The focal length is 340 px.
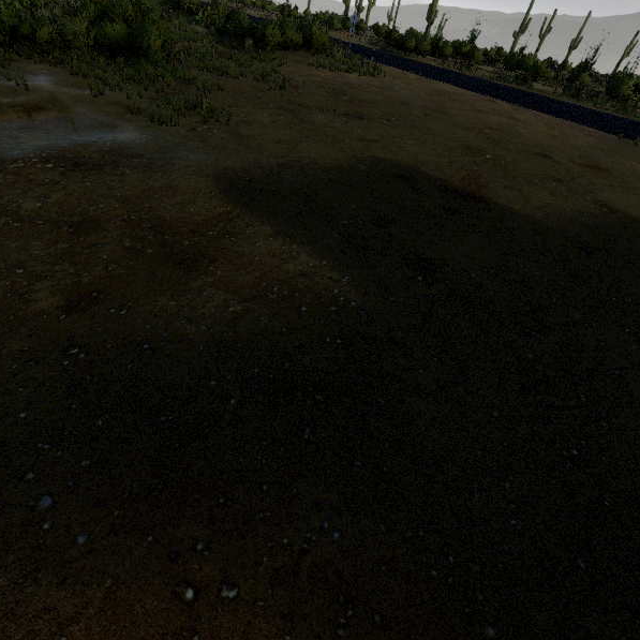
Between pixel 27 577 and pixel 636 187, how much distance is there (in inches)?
626

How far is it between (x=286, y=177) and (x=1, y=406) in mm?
6509

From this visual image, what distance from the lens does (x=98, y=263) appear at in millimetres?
4623

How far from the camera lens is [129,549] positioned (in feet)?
7.63

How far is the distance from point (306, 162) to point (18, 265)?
21.2ft

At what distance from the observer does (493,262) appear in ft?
20.2

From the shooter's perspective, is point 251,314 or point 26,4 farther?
point 26,4

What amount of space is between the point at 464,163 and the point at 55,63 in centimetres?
1576

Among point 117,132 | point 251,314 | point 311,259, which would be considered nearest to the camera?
point 251,314

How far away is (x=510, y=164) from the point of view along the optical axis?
11082 millimetres

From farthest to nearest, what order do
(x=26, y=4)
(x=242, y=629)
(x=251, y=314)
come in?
(x=26, y=4) > (x=251, y=314) > (x=242, y=629)

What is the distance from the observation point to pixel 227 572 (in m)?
2.26

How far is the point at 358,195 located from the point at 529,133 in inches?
469

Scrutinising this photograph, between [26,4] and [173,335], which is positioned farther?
[26,4]

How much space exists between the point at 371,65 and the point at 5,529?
27.3 meters

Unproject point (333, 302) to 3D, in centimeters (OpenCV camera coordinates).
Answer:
(18, -23, 459)

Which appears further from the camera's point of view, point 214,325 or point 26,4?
point 26,4

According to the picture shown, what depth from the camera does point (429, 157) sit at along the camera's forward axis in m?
10.5

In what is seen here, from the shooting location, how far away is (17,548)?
2215 mm

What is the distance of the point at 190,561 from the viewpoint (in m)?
2.30

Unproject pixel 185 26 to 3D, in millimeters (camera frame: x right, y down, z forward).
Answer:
(-10049, -21984, 25736)

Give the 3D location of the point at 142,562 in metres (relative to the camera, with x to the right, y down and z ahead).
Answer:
(-1.20, 1.63, 2.28)

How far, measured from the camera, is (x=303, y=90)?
15748mm
